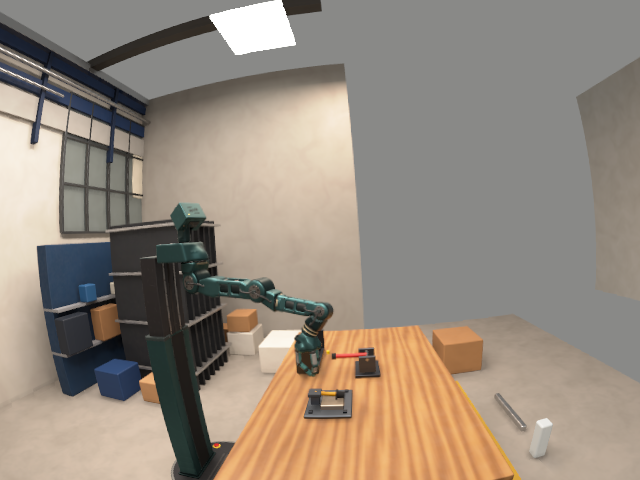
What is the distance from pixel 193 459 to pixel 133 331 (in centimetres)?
204.6

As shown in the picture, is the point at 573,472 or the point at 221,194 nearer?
the point at 573,472

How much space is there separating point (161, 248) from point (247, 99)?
389.4 centimetres

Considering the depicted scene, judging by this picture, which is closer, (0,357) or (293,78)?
(0,357)

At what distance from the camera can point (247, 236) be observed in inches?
177.72

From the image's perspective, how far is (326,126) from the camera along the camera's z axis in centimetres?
435.8

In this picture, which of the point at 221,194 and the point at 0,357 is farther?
the point at 221,194

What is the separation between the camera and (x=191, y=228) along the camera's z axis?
1.35 metres

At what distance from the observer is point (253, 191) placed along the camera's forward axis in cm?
448.9

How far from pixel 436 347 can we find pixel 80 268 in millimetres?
3864

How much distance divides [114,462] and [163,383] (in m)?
1.14

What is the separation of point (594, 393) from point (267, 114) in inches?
202.06

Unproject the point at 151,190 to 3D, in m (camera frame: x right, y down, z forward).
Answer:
(-2.728, -0.801, 4.673)

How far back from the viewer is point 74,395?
2.33 metres

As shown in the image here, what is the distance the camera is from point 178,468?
4.338 feet

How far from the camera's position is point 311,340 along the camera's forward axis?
1.10 meters

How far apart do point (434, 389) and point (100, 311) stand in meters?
3.24

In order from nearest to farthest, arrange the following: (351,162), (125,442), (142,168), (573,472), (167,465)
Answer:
(573,472)
(167,465)
(125,442)
(351,162)
(142,168)

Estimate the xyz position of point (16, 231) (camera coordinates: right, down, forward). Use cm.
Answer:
(-317.5, -8.9, 229.6)

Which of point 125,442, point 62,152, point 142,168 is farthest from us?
point 142,168

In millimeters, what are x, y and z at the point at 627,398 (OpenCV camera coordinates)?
(2472, 1274, 1498)

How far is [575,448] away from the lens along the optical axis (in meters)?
1.28

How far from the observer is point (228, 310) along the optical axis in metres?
4.58
